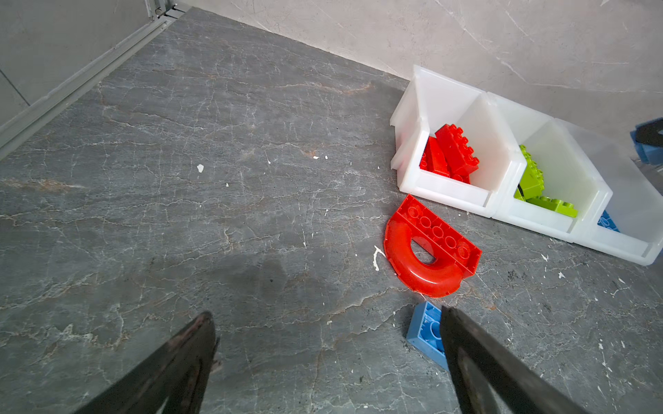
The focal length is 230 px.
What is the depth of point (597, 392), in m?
0.225
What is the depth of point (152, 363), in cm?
6.9
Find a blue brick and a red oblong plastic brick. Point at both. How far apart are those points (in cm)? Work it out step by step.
Blue brick: at (424, 337), depth ≈ 19.3 cm
Red oblong plastic brick: at (433, 279), depth ≈ 22.9 cm
Difference in the image plane ≈ 4.0 cm
Depth difference = 22.9 - 19.3 = 3.6 cm
Distance = sqrt(difference in the image plane^2 + depth difference^2) = sqrt(4.0^2 + 3.6^2) = 5.4 cm
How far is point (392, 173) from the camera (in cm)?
31.7
